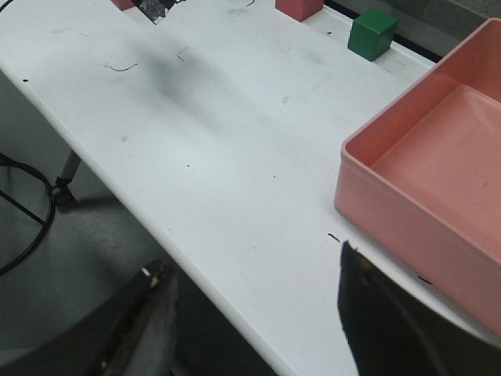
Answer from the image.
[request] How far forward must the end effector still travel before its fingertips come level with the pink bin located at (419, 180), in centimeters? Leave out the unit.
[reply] 33.2
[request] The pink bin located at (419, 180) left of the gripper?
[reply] No
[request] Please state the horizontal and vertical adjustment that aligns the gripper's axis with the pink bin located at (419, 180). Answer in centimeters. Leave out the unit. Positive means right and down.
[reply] [19.7, 9.2]
